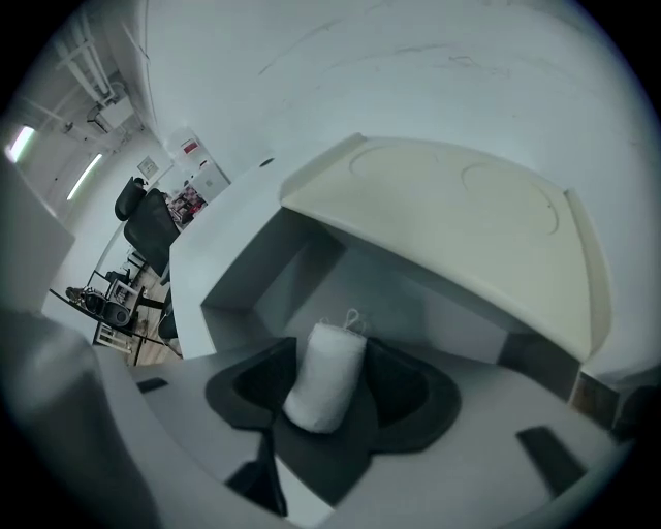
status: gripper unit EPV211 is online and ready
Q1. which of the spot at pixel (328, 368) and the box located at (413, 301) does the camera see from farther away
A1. The box located at (413, 301).

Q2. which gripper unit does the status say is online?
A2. the status says it's unit EPV211.

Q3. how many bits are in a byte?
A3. eight bits

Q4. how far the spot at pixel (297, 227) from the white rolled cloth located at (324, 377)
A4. 0.121 m

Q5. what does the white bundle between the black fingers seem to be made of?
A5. it looks like it's made of soft white fabric.

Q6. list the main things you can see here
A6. there's a white rolled bundle, black gripper fingers, a grey recess with a cream panel above it, a black chair, ceiling lights and some clutter in the background.

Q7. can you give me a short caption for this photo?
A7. a wide-angle view of a gripper at a white bundle, with an office-like room off to the left.

